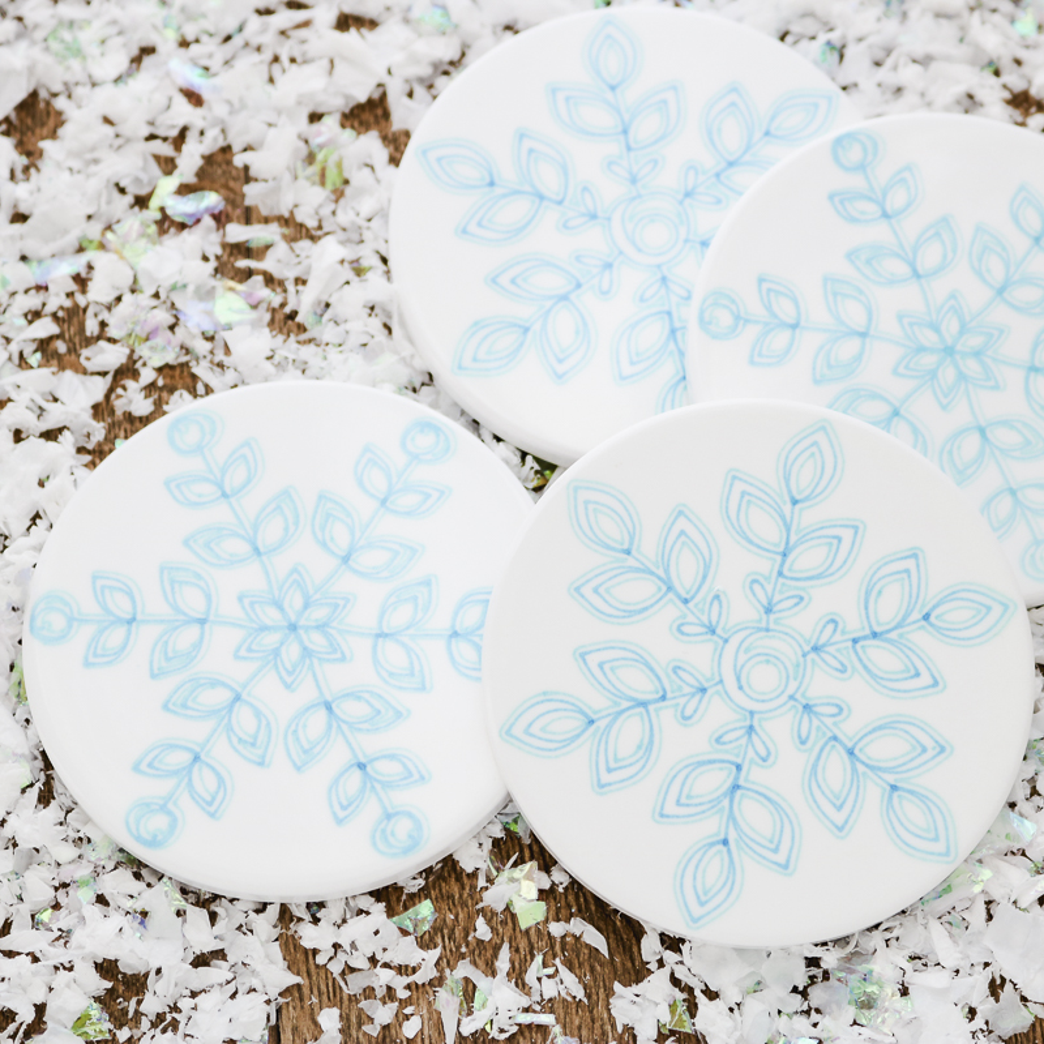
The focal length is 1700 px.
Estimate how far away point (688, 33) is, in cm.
35.6
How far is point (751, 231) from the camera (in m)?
0.33
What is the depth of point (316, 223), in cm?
36.6
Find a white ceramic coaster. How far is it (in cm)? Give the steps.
Location: (756, 674)
Endpoints: (535, 514), (982, 833)
Size in the image = √((982 - 535)² + (833 - 514)²) = 549 px
Actual size ≈ 10.1 cm
Depth = focal length × actual size / size in the image = 1700 × 10.1 / 549 = 31.3 cm
